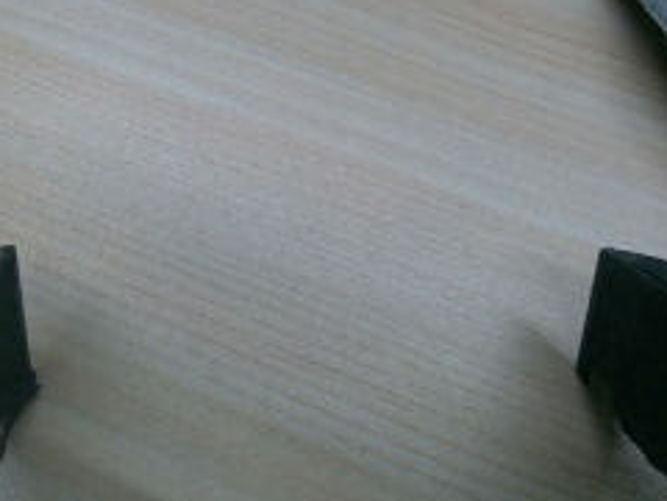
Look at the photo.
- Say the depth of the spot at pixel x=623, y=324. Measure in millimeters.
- ~84 mm
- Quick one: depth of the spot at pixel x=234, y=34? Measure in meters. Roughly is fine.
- ~0.13 m
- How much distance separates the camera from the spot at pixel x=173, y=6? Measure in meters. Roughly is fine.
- ~0.13 m
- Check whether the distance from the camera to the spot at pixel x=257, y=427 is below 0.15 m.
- yes
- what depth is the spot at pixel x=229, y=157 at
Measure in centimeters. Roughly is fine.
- ~12 cm
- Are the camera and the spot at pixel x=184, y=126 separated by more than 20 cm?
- no
